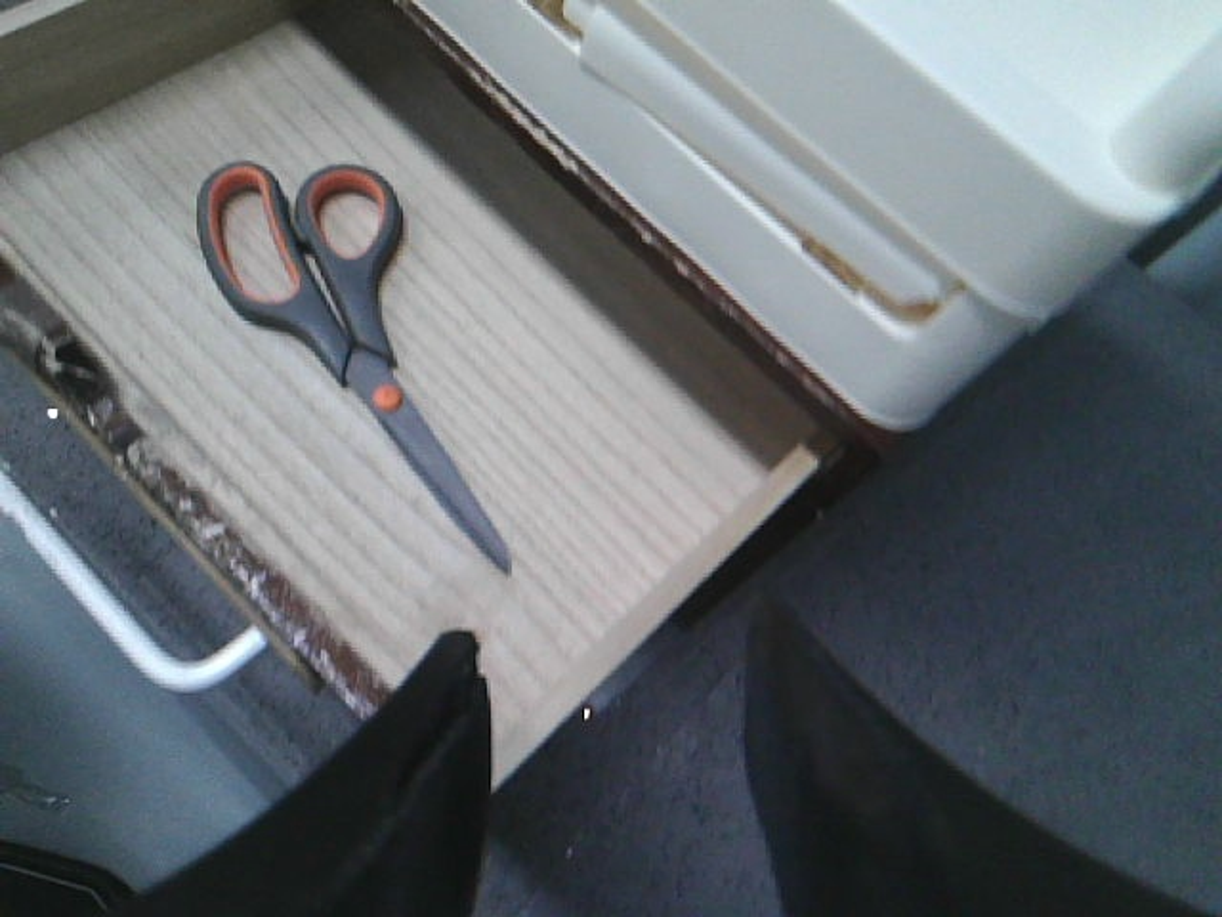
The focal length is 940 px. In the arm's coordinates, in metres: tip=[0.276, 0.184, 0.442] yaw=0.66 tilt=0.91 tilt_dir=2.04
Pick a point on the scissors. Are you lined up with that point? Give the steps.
Scissors: pixel (340, 325)
Where the gripper would land if lowered straight down: (473, 873)
Gap right in the picture ≈ -0.062 m
Gap up in the picture ≈ 0.186 m
Picture right, in the arm's axes = (cos(yaw), sin(yaw)) = (cos(0.66), sin(0.66)) = (0.790, 0.613)
Picture up, in the arm's axes = (-sin(yaw), cos(yaw)) = (-0.613, 0.790)
Move = gap right * picture right + gap up * picture up = -0.062 * (0.790, 0.613) + 0.186 * (-0.613, 0.790) = (-0.163, 0.109) m
New position = tip + move = (0.276, 0.184) + (-0.163, 0.109) = (0.113, 0.293) m
Distance to move = sqrt((-0.163)^2 + 0.109^2) = 0.196 m
Lined up (within 0.02 m)? 0.196 >= 0.02, so no
